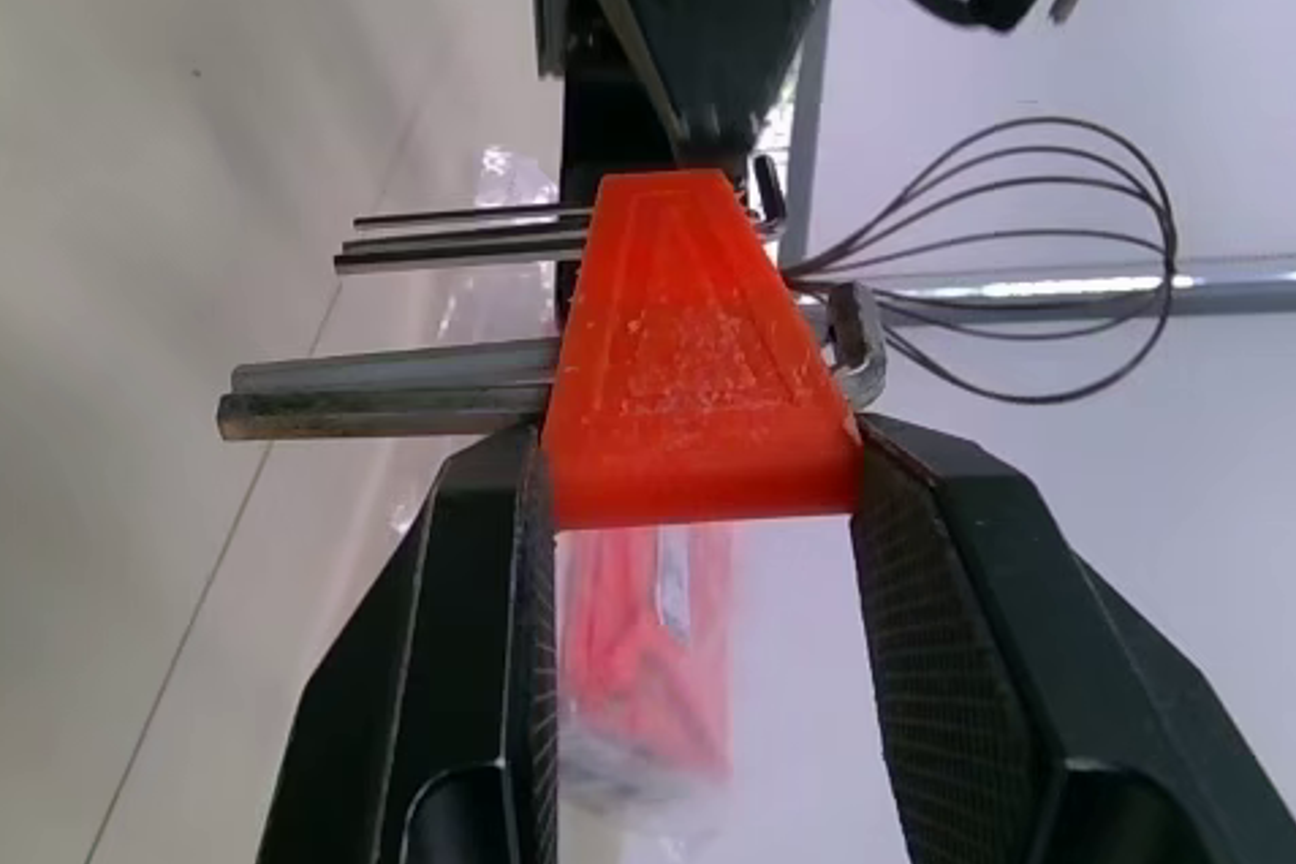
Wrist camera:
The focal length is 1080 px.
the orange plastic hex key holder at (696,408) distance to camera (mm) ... 96
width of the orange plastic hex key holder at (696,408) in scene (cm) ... 2.4
